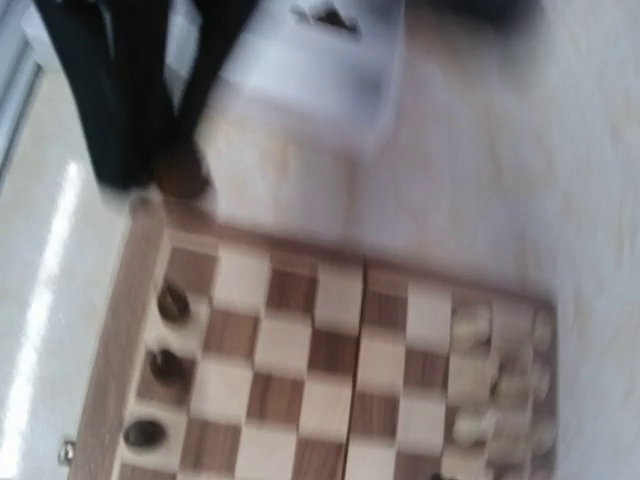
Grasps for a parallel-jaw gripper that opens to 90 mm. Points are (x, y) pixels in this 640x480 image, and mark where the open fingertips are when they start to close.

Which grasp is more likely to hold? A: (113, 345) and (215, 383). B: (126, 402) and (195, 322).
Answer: A

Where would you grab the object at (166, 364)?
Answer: [[107, 368], [219, 360]]

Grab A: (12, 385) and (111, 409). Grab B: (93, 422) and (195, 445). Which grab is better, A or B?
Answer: B

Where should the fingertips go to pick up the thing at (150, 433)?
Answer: [[107, 429], [180, 437]]

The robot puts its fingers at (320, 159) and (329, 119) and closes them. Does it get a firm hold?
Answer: Yes

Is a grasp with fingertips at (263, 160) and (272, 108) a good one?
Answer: No

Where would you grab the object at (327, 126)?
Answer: [[302, 164], [334, 111]]

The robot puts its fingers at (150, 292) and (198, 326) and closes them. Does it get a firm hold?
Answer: Yes

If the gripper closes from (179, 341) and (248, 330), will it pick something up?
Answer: No

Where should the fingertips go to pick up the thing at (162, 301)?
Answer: [[139, 316], [209, 306]]

